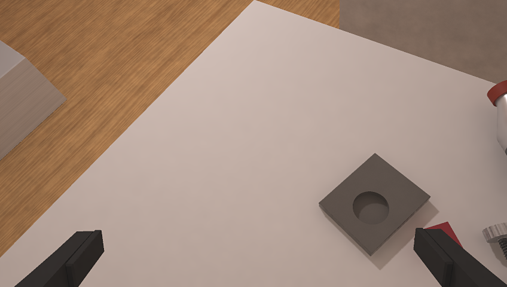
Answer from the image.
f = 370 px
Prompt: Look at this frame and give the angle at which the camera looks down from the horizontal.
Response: 57°

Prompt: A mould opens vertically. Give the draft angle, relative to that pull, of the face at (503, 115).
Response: 19°

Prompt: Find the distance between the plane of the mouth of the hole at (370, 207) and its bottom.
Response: 0.01 meters

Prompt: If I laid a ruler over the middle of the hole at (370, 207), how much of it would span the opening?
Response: 0.04 meters

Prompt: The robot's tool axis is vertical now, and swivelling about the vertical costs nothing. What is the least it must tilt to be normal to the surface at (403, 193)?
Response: 0°

